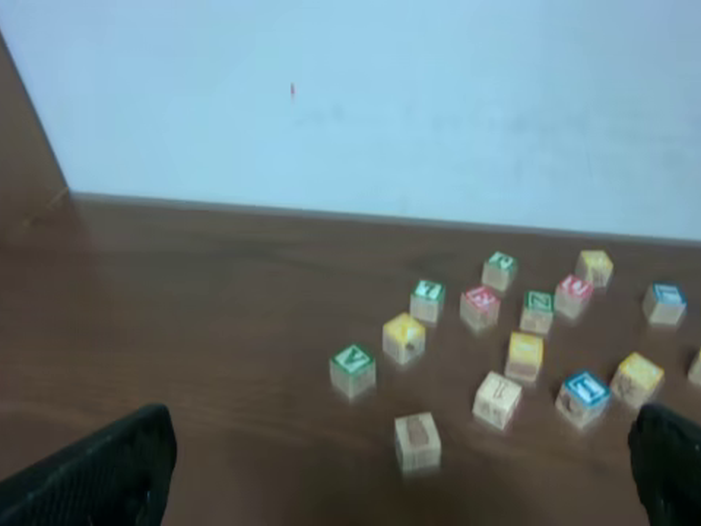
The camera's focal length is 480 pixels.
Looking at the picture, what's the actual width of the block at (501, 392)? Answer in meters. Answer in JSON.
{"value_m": 0.032}
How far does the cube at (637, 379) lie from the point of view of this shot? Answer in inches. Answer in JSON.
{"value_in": 16.3}
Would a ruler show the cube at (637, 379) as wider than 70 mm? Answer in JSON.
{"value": false}
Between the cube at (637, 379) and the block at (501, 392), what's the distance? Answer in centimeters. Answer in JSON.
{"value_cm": 12.4}
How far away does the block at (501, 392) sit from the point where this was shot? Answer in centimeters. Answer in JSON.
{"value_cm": 39.7}
